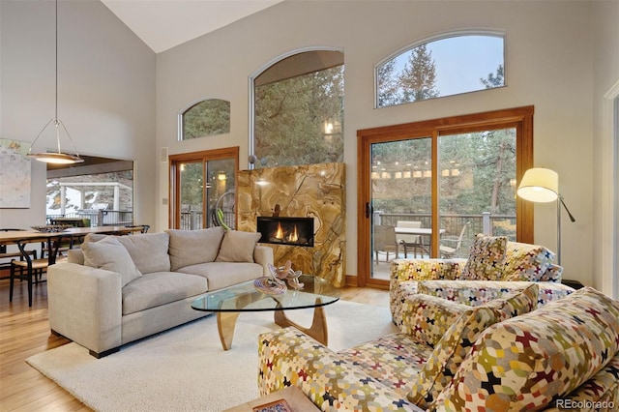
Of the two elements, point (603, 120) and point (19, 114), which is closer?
point (603, 120)

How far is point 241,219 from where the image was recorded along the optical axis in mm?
5785

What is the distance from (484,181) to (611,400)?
3567 mm

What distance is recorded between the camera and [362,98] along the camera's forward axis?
4.71 meters

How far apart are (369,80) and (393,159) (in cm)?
121

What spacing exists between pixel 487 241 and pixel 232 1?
5.71 metres

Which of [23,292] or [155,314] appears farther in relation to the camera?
[23,292]

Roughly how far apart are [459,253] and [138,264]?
3785 millimetres

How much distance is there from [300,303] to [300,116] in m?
3.82

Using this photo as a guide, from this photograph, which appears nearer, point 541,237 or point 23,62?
point 541,237

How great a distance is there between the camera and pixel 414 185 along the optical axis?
438 centimetres

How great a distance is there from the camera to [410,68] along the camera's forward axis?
445 cm

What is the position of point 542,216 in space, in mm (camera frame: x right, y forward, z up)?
(2603, 3541, -114)

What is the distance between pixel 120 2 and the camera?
20.4ft

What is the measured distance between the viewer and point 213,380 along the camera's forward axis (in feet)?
6.80

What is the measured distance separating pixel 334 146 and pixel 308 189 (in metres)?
0.79

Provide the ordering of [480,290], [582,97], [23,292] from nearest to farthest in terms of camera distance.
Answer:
[480,290] < [582,97] < [23,292]

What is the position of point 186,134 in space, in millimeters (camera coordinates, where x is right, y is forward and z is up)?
(-2699, 6926, 1556)

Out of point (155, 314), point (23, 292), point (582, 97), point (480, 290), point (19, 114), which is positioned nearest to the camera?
point (480, 290)

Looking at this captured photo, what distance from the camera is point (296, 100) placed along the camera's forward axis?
5.49 m

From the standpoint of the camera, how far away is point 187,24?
20.9 feet

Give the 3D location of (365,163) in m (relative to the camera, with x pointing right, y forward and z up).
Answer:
(0.82, 4.69, 0.62)

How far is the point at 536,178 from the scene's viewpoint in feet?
9.93
